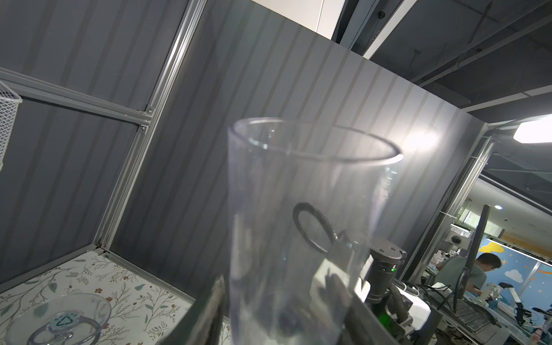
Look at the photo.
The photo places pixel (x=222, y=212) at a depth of 68.8 centimeters.
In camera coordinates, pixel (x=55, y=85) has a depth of 39.8 centimeters.
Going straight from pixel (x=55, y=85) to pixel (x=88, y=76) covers 6.9 centimeters.
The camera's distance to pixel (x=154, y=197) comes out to 70.1 centimeters.
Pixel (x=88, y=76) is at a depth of 44.9 centimeters.
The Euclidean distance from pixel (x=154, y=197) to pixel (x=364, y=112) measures 78.5 centimeters.
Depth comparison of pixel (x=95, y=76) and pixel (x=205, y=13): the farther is pixel (x=205, y=13).
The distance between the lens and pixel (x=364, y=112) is 63.3 centimeters.
